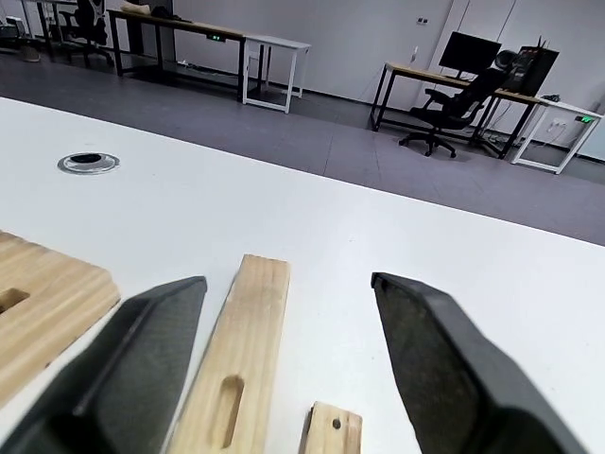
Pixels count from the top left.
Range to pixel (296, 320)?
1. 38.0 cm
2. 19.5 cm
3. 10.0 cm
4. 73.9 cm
2. 19.5 cm
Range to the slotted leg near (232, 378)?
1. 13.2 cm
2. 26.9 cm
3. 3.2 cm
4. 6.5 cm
1. 13.2 cm
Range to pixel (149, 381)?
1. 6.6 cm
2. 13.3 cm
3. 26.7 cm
1. 6.6 cm
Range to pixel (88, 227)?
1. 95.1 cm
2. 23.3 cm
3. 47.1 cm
2. 23.3 cm
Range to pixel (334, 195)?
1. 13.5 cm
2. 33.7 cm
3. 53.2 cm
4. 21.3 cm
2. 33.7 cm
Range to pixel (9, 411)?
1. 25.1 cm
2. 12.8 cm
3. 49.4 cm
2. 12.8 cm
